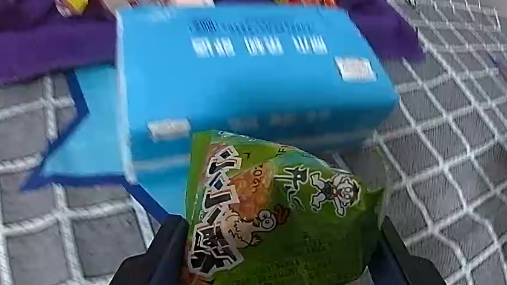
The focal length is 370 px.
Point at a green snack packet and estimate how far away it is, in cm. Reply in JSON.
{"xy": [272, 222], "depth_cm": 9.8}
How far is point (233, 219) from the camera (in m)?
0.099
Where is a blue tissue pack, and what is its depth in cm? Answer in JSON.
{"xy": [248, 83], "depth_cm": 18.3}
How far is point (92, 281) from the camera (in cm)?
15.5
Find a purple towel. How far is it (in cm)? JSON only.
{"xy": [42, 47], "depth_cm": 19.3}
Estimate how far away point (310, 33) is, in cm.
21.7
